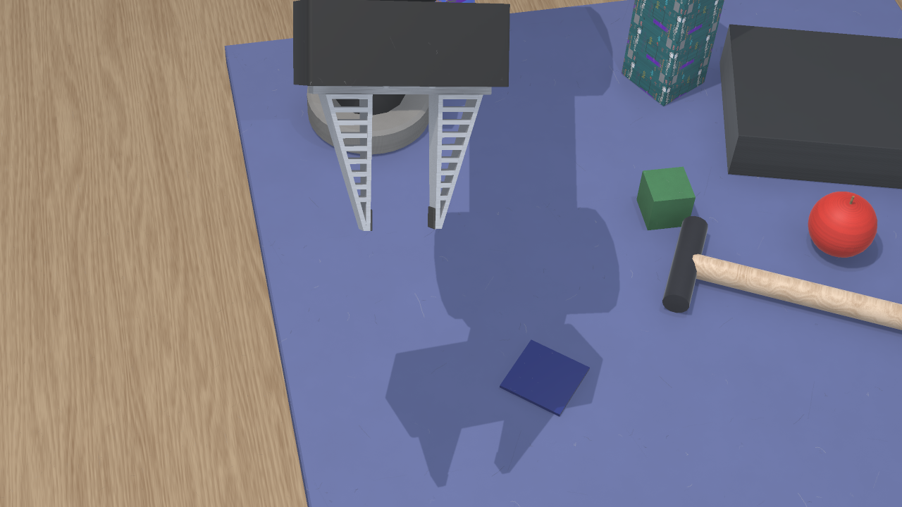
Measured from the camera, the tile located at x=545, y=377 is 1.33 metres away.
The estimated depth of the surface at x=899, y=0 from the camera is 2.87 metres.
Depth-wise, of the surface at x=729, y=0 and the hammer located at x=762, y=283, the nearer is the hammer located at x=762, y=283.
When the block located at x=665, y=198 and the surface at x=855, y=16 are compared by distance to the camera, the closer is the block located at x=665, y=198.
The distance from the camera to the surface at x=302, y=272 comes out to 1.40 metres.
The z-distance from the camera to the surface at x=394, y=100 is 1.50 metres.
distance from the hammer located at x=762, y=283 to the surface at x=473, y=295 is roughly 0.29 metres
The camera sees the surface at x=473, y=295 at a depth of 1.39 metres.
